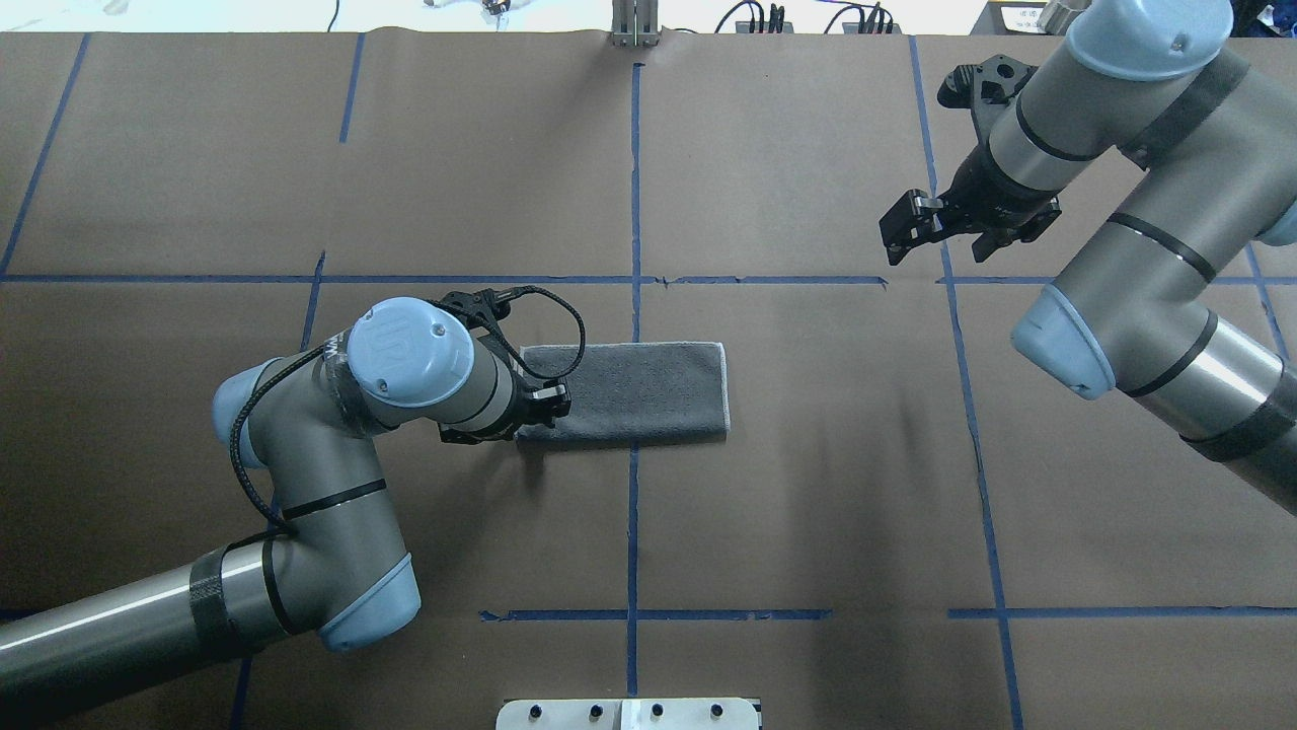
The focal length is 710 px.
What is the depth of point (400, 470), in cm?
81.0
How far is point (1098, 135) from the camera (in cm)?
48.1
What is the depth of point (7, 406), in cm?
82.6
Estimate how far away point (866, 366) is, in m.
0.859
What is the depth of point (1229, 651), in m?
0.754
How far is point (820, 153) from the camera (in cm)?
97.3
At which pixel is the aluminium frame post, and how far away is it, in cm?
(634, 22), 99.1 cm
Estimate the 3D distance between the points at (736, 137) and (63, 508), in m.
0.924
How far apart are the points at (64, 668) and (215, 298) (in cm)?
53.5
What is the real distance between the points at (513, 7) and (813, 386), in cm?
83.4
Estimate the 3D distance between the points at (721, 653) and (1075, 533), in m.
0.419
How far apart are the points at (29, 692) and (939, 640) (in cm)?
77.0
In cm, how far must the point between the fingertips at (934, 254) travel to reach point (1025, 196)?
16.1
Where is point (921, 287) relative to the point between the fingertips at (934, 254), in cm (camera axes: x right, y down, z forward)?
5.1, 1.5, 17.0
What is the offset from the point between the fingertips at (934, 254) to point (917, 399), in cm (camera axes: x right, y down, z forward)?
2.8, 15.4, 12.3
